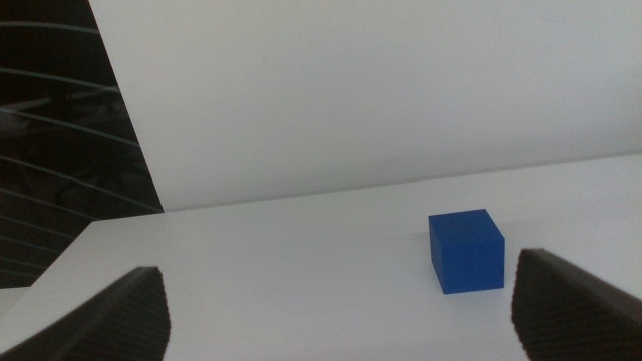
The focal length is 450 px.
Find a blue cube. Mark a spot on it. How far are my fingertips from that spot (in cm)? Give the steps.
Where the fingertips would meet: at (335, 299), depth ≈ 11.9 cm
Blue cube: at (466, 240), depth ≈ 37.1 cm
Forward = object depth - fingertip depth = 37.1 - 11.9 = 25.2 cm
Right of the fingertips ≈ 11.5 cm
Down from the fingertips ≈ 1.7 cm
Straight-line distance = √(forward² + right² + down²) = √(25.2² + 11.5² + 1.7²) = 27.8 cm
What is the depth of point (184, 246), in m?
0.529
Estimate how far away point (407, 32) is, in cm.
55.5
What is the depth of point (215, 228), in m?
0.557
